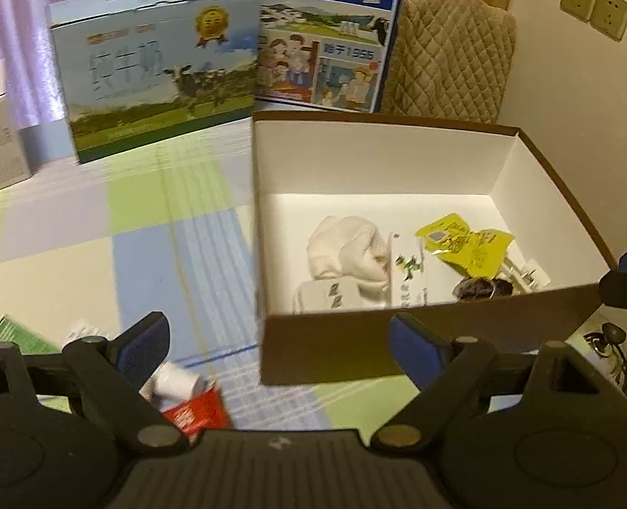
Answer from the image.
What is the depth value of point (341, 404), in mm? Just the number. 339
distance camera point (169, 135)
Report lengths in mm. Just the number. 536
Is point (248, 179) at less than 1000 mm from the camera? Yes
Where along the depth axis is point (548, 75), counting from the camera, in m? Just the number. 0.777
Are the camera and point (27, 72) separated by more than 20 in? Yes
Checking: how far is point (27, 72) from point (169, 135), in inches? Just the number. 41.0
